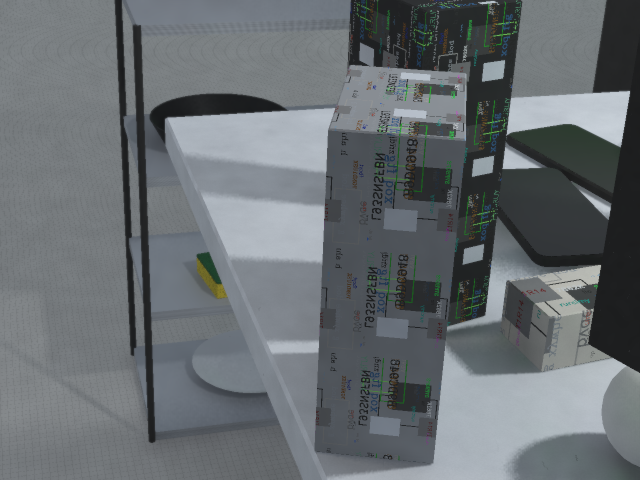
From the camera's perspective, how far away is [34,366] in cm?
216.2

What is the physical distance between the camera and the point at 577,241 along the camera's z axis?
77.5 cm

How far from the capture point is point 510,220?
803 mm

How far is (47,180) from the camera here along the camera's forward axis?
9.788ft

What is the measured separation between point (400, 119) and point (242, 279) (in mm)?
255

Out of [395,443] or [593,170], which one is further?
[593,170]

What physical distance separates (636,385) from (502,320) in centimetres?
14.2

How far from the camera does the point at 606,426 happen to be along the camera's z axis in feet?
1.80

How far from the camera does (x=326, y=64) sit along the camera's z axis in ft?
13.22

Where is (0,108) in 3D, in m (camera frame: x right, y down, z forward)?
(-1.008, -0.415, 3.481)

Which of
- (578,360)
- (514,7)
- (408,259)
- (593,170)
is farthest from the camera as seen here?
(593,170)

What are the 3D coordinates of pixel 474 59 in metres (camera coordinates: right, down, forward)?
(0.084, -0.099, 0.603)

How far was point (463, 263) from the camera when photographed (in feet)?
2.17

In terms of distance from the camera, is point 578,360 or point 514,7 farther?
point 578,360

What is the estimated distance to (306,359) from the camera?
0.64 meters

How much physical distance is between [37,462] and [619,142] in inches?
50.08

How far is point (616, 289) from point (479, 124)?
8.84 inches

